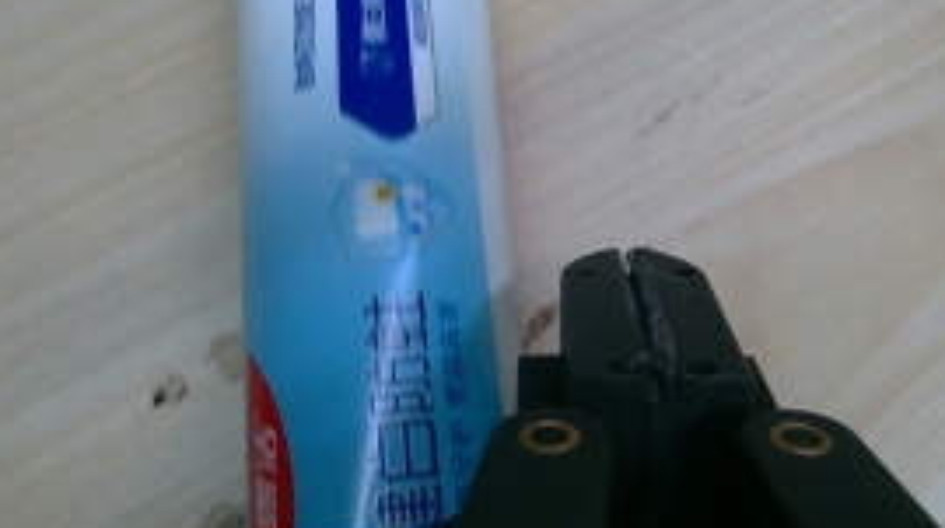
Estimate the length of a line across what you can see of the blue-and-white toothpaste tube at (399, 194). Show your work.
True size ≈ 4.0 cm
Endpoints: (245, 199), (503, 192)
Apparent size = √((503 - 245)² + (199 - 192)²) = 258 px
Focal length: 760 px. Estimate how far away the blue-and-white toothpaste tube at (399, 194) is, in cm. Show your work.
Distance from the camera = focal length · true size / apparent size = 760 · 4.0 / 258 = 11.8 cm
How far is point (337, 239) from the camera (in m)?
0.11
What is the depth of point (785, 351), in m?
0.13
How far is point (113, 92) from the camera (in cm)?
14.6
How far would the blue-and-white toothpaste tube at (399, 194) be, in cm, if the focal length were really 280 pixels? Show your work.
Distance from the camera = focal length · true size / apparent size = 280 · 4.0 / 258 = 4.3 cm
